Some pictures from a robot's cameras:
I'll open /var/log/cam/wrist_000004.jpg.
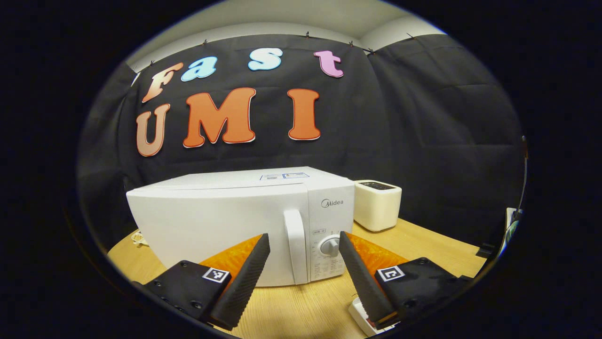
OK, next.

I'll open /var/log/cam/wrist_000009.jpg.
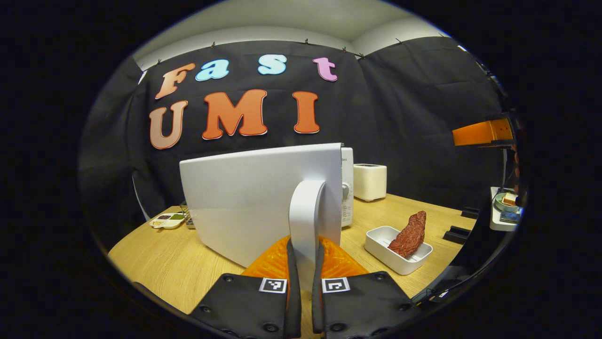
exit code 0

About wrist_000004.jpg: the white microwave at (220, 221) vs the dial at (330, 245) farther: the dial
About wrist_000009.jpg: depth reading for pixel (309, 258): 10 cm
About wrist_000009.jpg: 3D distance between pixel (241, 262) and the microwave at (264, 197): 18 cm
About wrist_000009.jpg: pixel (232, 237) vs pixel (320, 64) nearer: pixel (232, 237)
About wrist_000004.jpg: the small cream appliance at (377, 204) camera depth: 39 cm
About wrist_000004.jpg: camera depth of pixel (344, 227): 21 cm
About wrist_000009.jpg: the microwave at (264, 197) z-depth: 15 cm
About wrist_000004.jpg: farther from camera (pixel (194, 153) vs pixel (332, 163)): pixel (332, 163)
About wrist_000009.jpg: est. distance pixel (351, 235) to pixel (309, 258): 29 cm
